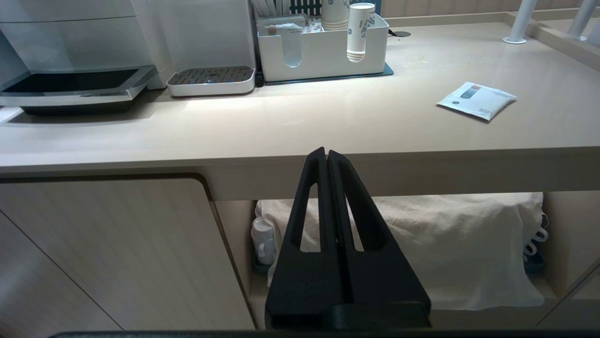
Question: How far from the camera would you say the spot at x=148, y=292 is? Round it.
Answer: 0.78 m.

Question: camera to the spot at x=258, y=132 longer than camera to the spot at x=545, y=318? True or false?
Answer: False.

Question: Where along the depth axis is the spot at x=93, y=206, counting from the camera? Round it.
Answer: 0.57 m.

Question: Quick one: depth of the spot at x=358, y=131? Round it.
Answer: 0.53 m.

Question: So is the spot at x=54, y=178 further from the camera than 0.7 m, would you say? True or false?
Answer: False.

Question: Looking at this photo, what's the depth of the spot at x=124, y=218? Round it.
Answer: 0.58 m.

